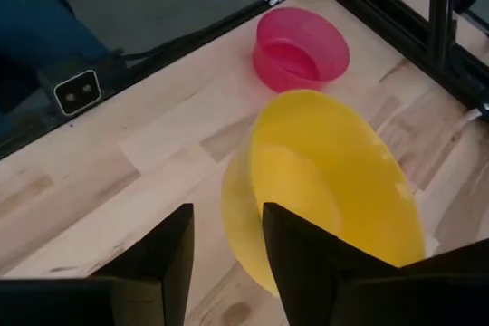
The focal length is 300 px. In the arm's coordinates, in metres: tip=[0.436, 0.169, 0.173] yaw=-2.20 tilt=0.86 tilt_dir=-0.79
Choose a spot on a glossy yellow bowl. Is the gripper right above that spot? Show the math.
Glossy yellow bowl: pixel (312, 163)
Spot straight below the gripper: (180, 275)
Offset right in the image ≈ 0.071 m
Offset up in the image ≈ 0.057 m
Image right, in the arm's axes = (cos(yaw), sin(yaw)) = (cos(-2.20), sin(-2.20)) = (-0.589, -0.808)
Image up, in the arm's axes = (-sin(yaw), cos(yaw)) = (0.808, -0.589)
Move = offset right × image right + offset up × image up = 0.071 × (-0.589, -0.808) + 0.057 × (0.808, -0.589) = (0.004, -0.091) m
Goal = tip + move = (0.436, 0.169) + (0.004, -0.091) = (0.440, 0.078) m
Distance to move = √(0.004² + (-0.091)²) = 0.091 m
Lined up (within 0.02 m)? 0.091 ≥ 0.02, so no
